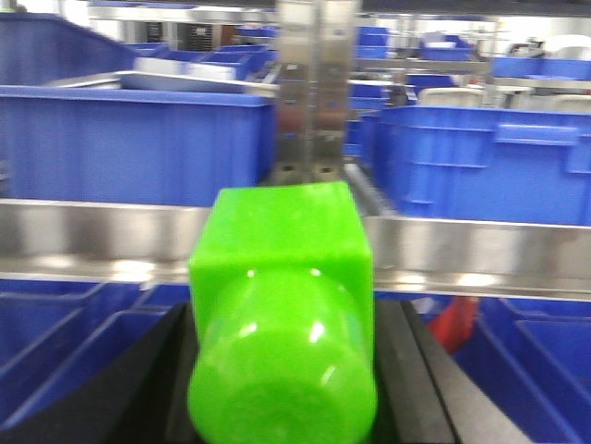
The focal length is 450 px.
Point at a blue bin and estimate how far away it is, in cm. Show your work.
Pixel: (80, 143)
Opposite edges: (133, 202), (138, 91)
Apparent size = √((138 - 133)² + (202 - 91)²) = 111 px
Real size ≈ 14.8 cm
Distance = focal length × real size / apparent size = 450 × 14.8 / 111 = 60.0 cm
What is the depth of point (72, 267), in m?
0.60
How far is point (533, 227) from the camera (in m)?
0.61
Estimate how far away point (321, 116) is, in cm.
66.3
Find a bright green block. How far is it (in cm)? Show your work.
Pixel: (280, 265)
Opposite edges: (196, 313), (372, 313)
Apparent size = 372 - 196 = 176 px
Real size ≈ 3.3 cm
Distance = focal length × real size / apparent size = 450 × 3.3 / 176 = 8.4 cm
